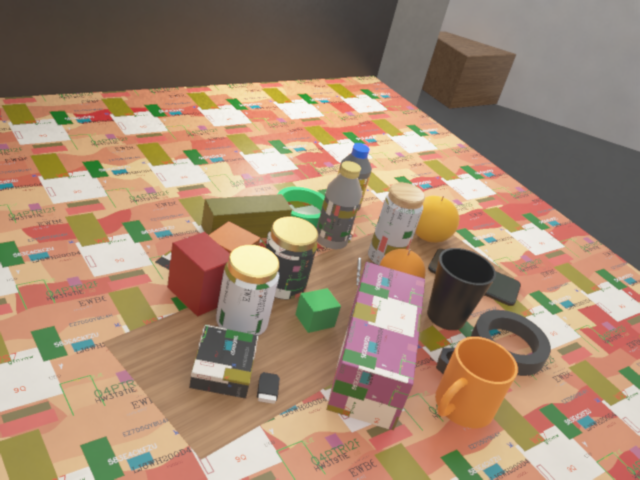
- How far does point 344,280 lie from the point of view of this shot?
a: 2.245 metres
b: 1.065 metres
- b
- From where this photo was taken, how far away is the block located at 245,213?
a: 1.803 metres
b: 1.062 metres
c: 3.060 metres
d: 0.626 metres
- b
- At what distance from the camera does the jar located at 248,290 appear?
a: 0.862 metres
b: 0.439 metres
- a
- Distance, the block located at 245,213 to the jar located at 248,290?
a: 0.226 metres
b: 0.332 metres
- a
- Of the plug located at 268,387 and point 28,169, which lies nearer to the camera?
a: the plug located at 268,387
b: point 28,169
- a
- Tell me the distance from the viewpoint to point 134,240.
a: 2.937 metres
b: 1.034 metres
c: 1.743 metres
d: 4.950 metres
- b
